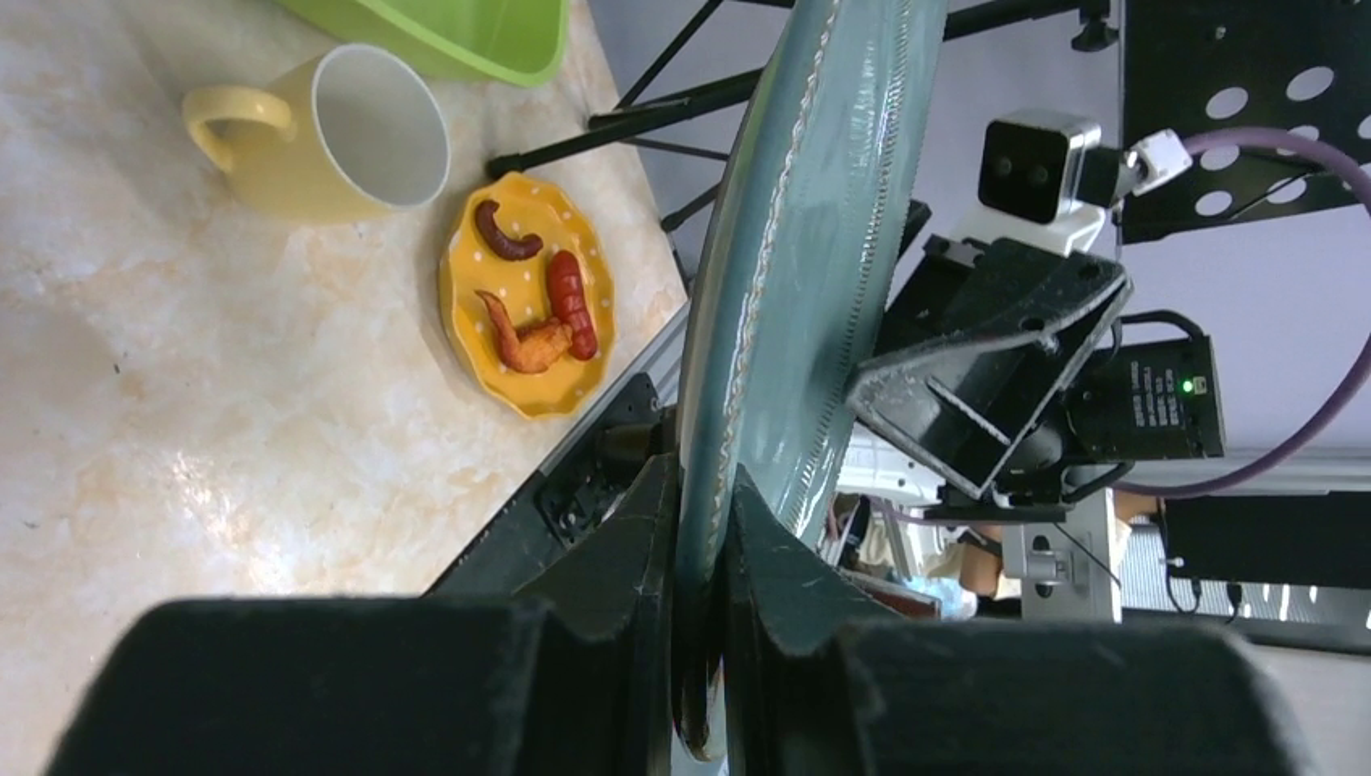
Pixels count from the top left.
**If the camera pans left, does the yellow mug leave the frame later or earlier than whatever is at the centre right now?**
later

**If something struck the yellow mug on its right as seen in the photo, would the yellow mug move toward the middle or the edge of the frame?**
the edge

